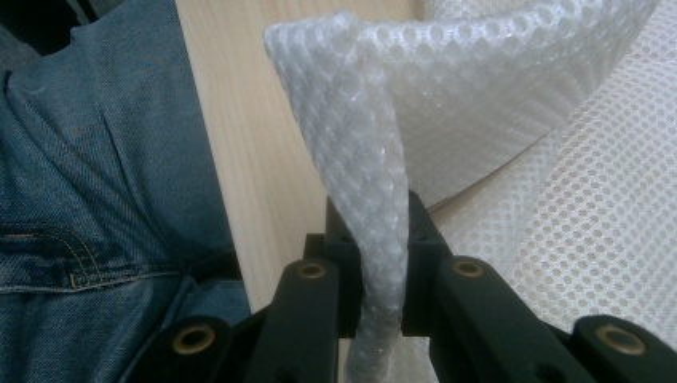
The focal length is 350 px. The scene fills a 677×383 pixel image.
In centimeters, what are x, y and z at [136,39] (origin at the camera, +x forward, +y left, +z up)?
(22.5, 13.2, 9.9)

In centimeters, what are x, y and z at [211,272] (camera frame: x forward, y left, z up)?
(25.9, 9.4, -6.1)

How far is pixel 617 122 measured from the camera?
139 mm

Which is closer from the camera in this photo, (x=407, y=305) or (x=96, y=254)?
(x=407, y=305)

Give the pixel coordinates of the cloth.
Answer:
[479,78]

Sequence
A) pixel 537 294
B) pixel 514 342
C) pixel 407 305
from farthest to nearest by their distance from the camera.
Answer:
1. pixel 537 294
2. pixel 407 305
3. pixel 514 342

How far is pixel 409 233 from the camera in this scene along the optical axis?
0.079m

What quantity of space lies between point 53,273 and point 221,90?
0.418ft

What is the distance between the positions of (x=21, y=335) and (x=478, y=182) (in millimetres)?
222

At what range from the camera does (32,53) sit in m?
0.359

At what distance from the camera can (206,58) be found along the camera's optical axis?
0.171m

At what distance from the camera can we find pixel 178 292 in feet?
0.741

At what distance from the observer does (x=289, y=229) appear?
14.5 centimetres

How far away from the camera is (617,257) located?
0.409ft

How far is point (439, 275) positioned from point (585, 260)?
0.295 ft

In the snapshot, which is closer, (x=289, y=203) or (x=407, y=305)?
(x=407, y=305)

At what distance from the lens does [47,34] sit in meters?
0.348

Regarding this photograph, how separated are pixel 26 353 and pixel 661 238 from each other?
0.932 feet
